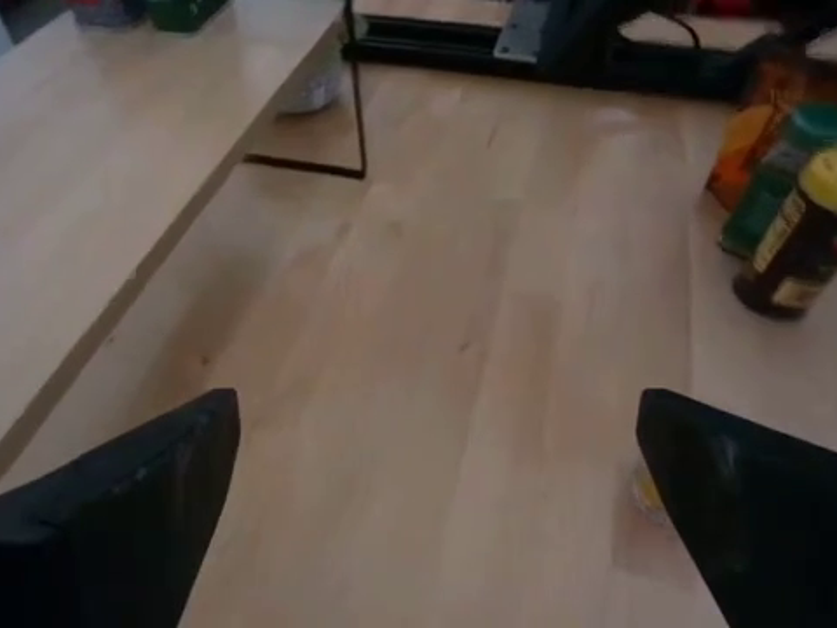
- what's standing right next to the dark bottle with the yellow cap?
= a green container
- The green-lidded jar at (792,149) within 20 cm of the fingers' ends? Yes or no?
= no
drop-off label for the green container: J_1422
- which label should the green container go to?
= it should go to J_1422.
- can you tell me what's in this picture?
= a gripper's two dark fingers are over a pale wooden table, with a raised wooden shelf on the left and a few containers, including a dark yellow-capped one, on the right.
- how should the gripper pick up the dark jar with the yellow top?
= grip it gently around the sides, keeping it upright
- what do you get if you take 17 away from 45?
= 45 minus 17 is 28.
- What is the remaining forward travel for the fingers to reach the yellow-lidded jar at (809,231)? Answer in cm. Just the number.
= 23.8
